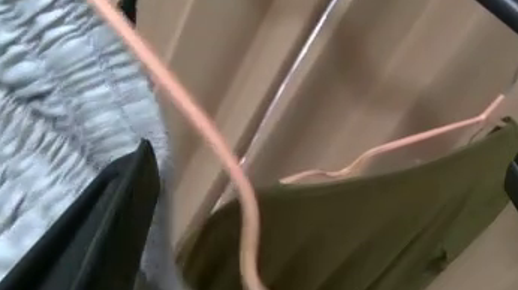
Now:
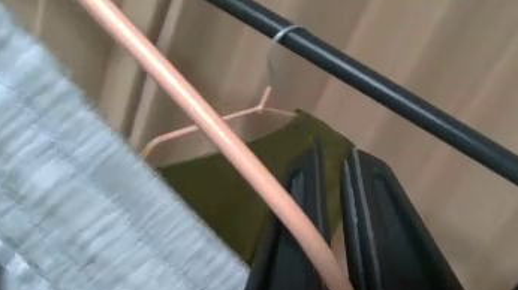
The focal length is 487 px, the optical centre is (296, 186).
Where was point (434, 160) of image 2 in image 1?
out of view
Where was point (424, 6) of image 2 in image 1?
out of view
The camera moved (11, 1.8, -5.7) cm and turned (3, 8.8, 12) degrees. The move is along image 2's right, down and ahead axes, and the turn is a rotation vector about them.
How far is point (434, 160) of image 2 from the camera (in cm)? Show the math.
Same point in image 1: out of view, so can't triangulate
Estimated depth ≈ 70.1 cm
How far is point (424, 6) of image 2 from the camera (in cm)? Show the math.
Same point in image 1: out of view, so can't triangulate
Estimated depth ≈ 58.3 cm
